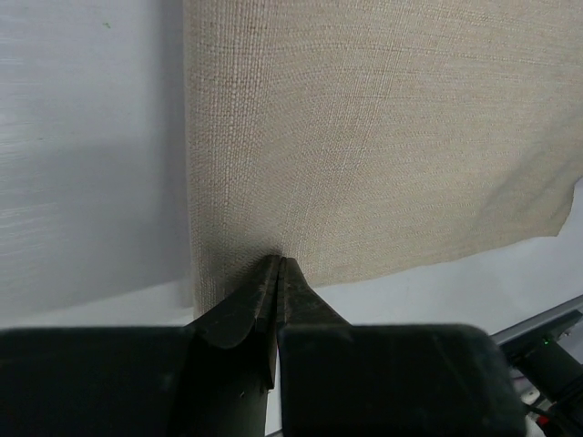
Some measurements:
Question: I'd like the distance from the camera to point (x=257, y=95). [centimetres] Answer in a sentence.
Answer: The depth is 10.5 cm.

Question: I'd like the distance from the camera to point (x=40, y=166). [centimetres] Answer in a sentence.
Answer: The depth is 9.3 cm.

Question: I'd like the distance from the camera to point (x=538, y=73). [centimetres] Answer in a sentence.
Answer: The depth is 15.0 cm.

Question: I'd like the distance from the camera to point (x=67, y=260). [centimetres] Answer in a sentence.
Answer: The depth is 11.3 cm.

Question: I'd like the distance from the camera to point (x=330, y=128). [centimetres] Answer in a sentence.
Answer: The depth is 12.4 cm.

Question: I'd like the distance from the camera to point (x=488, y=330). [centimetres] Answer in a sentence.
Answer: The depth is 38.0 cm.

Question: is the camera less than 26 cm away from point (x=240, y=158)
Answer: yes

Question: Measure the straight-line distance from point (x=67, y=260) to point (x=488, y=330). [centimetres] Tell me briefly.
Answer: Looks like 40.1 cm.

